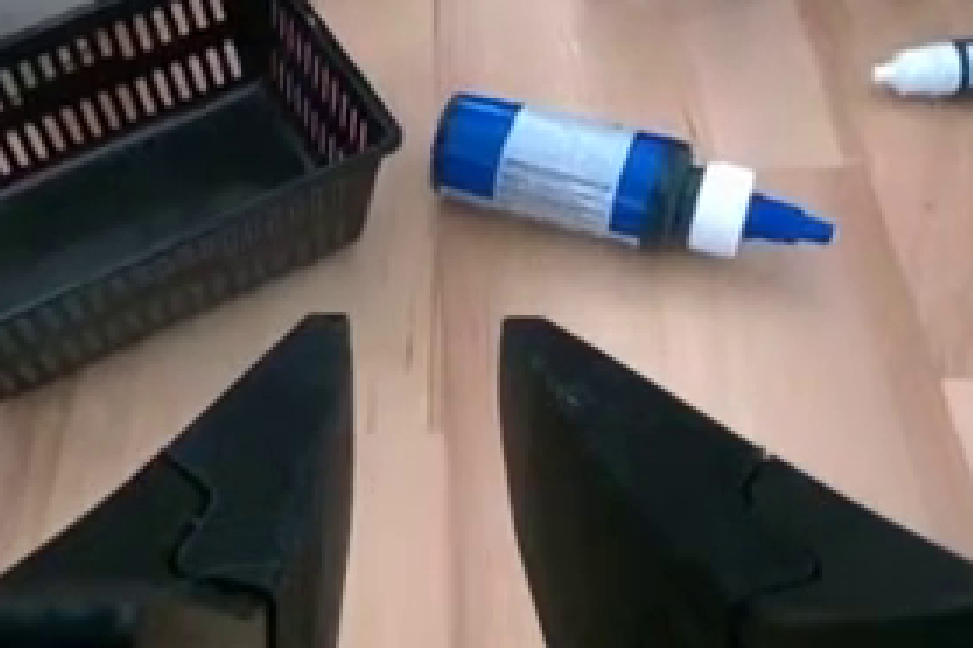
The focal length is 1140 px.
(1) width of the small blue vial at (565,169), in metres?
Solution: Around 0.033 m across.
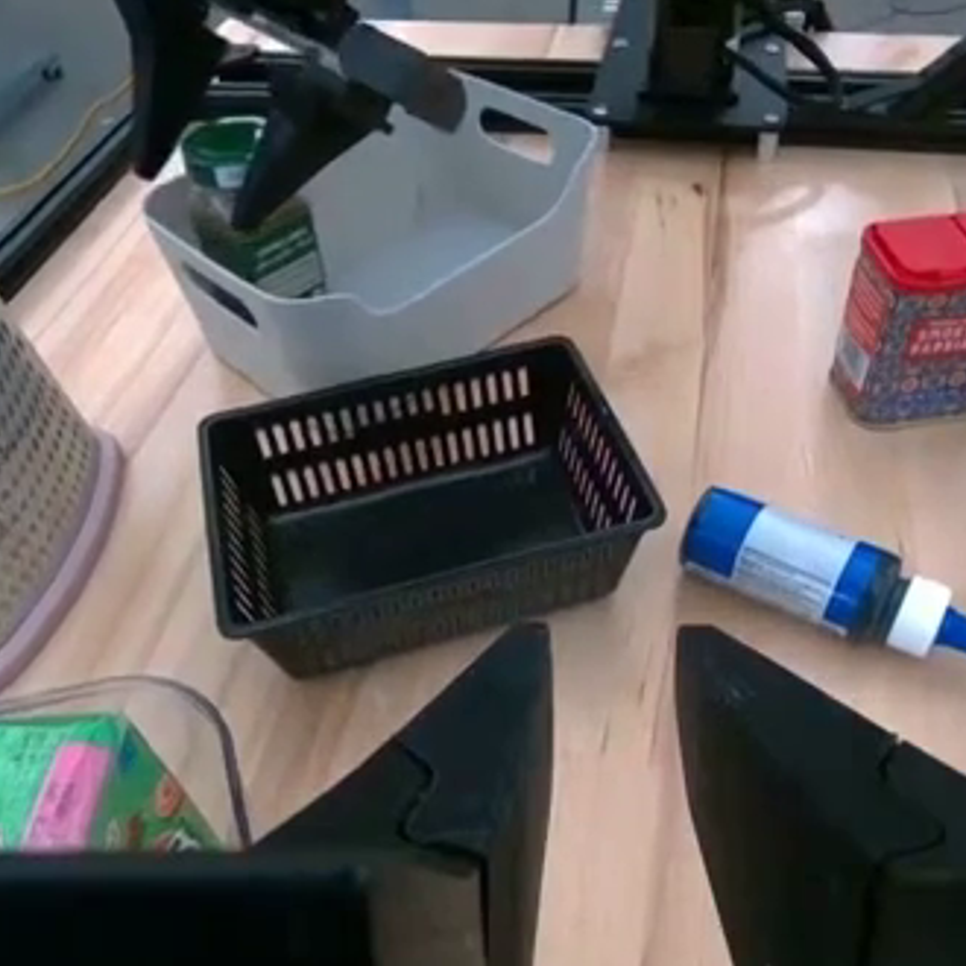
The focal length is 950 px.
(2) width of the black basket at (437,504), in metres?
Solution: Around 0.157 m across.
